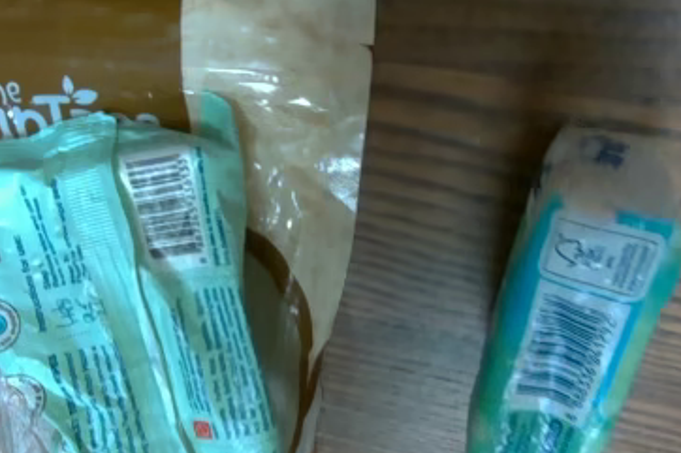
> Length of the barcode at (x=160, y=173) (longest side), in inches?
0.9
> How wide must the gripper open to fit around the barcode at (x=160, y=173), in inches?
0.5
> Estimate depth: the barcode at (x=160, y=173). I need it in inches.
5.5
